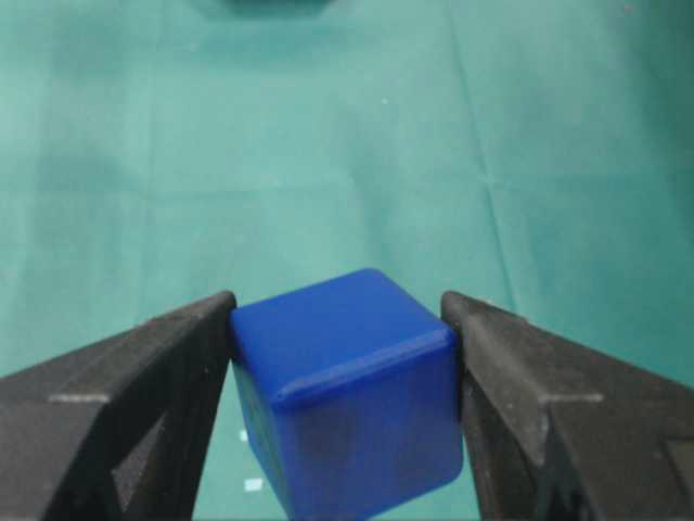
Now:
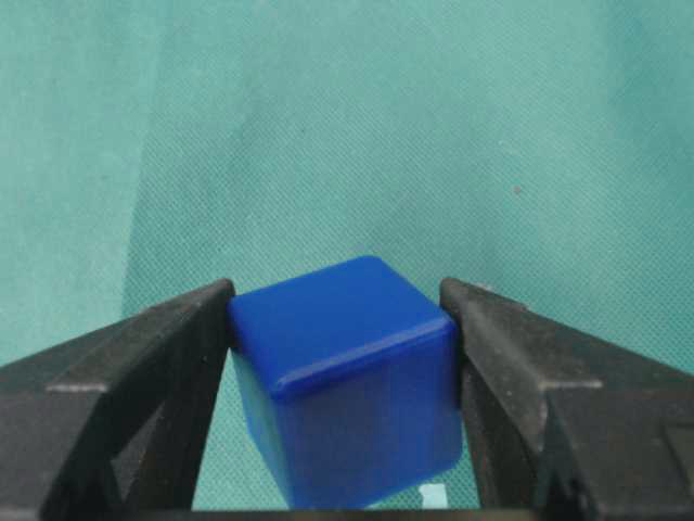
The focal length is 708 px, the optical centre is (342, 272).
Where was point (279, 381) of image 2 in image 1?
moved
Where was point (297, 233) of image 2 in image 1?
hidden
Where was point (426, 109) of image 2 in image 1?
[268, 235]
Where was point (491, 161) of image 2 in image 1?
[302, 260]
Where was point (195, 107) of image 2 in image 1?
[145, 240]
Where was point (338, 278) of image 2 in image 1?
moved
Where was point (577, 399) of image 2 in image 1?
on the gripper
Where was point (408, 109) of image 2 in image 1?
[259, 236]
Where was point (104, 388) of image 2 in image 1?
on the gripper
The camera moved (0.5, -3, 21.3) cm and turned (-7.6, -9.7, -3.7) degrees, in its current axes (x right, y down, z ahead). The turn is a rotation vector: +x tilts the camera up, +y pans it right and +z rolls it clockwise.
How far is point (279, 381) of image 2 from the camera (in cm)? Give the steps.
Match in image 1: it moved, so can't triangulate
Estimated depth ≈ 11.2 cm
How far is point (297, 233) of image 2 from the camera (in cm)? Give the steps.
Match in image 1: hidden, so can't triangulate
Estimated depth ≈ 22.2 cm
